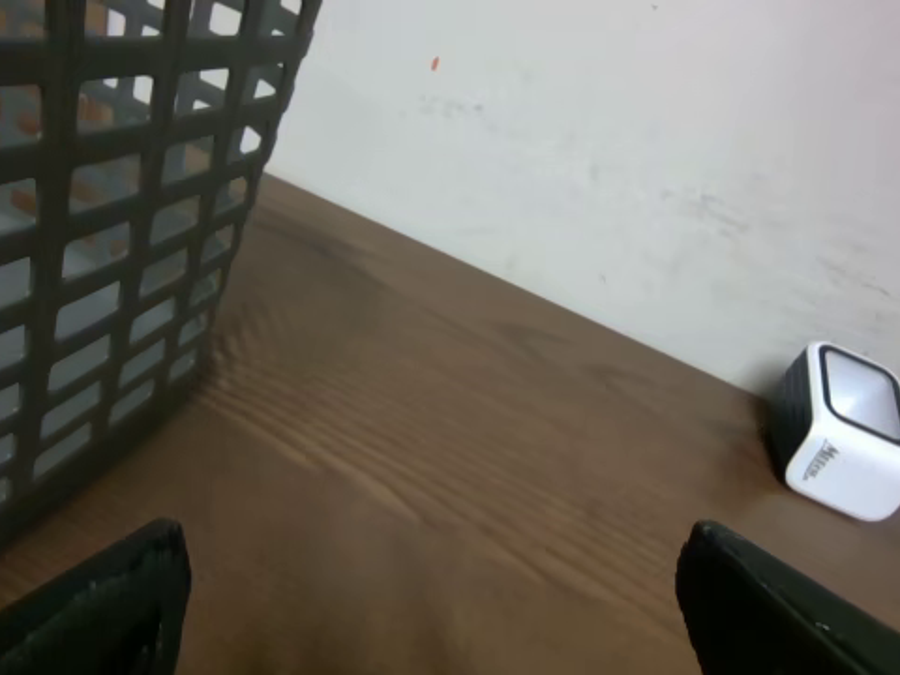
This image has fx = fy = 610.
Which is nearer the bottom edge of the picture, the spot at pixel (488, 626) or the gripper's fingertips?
The spot at pixel (488, 626).

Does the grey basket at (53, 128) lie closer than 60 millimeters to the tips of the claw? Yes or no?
No.

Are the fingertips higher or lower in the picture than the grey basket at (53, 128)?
Lower.

